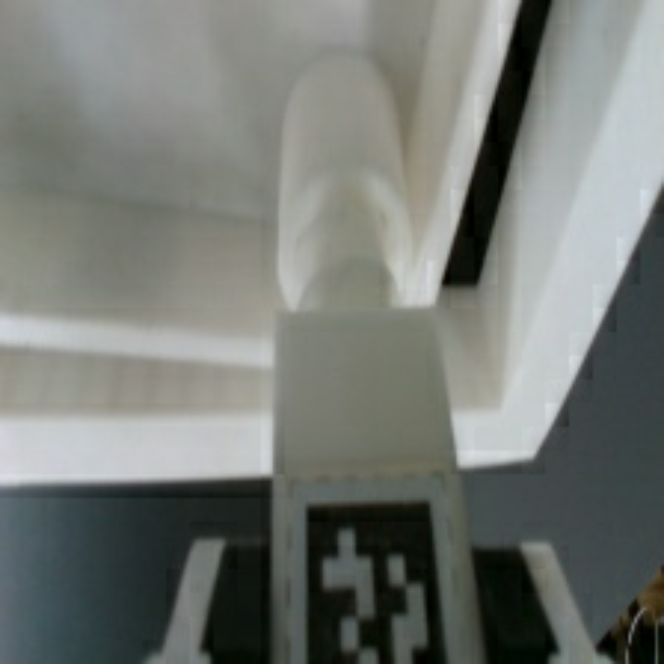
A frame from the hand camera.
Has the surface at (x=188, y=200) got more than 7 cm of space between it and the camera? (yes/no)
Yes.
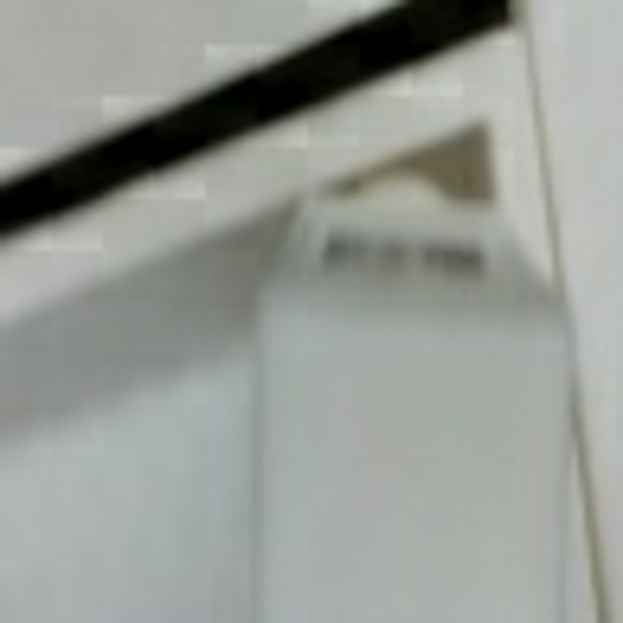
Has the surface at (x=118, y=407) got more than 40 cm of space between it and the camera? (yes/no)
No.
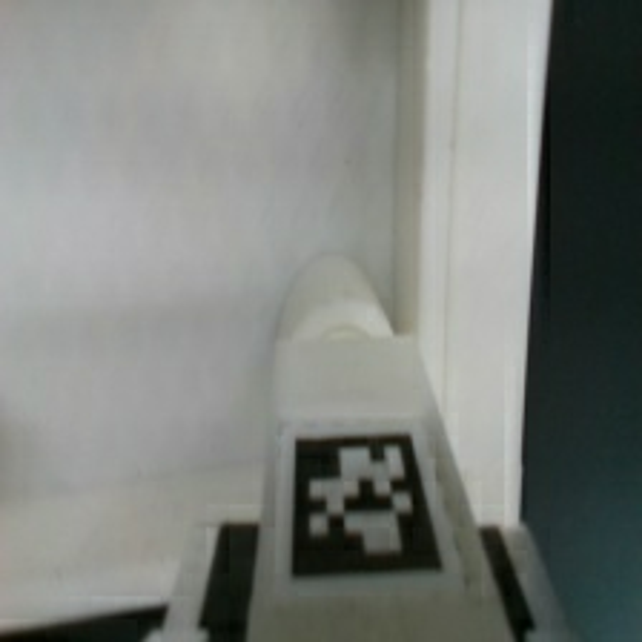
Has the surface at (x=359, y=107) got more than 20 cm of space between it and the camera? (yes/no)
No.
